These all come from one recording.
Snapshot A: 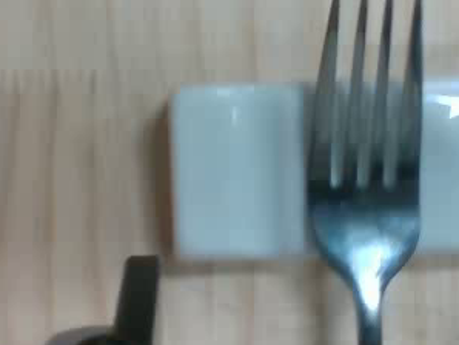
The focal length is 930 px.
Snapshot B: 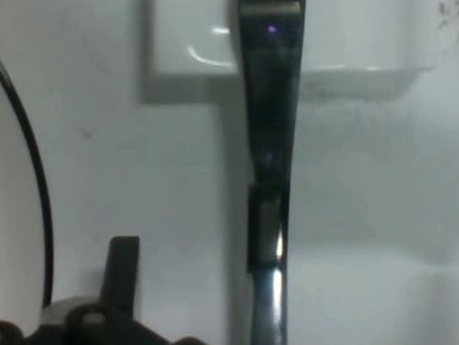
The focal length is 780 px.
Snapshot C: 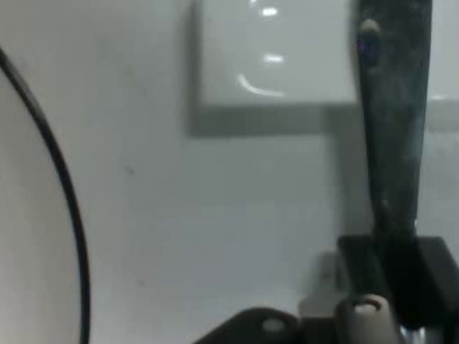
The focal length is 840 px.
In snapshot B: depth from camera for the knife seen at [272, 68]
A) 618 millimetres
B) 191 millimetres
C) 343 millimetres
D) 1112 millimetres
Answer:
B)
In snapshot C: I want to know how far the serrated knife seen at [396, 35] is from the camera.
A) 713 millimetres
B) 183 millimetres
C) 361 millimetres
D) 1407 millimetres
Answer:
B)
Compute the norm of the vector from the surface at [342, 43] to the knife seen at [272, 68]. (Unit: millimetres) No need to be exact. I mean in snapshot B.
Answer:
19 millimetres
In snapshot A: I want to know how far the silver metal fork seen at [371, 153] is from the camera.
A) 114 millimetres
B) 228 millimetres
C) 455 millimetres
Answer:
B)
